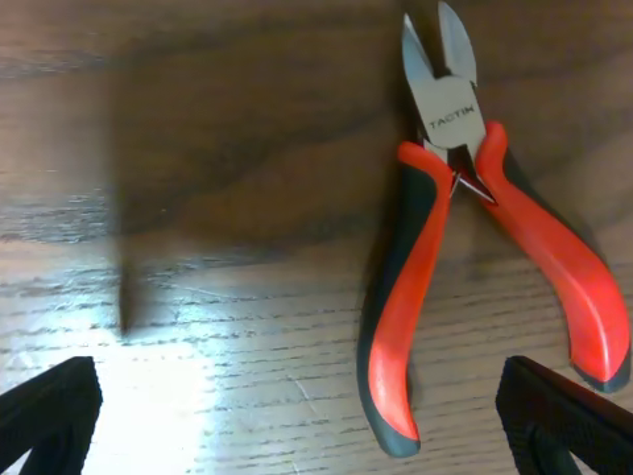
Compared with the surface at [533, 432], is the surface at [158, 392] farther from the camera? yes
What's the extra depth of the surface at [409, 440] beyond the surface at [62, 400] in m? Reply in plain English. The range offset of the surface at [409, 440] beyond the surface at [62, 400] is 0.033m.
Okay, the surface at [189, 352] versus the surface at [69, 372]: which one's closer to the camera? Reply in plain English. Checking the surface at [189, 352] against the surface at [69, 372], the one with less depth is the surface at [69, 372].
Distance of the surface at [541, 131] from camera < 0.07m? no
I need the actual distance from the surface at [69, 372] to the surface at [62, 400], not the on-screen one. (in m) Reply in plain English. The 3D distance between the surface at [69, 372] and the surface at [62, 400] comes to 0.005m.
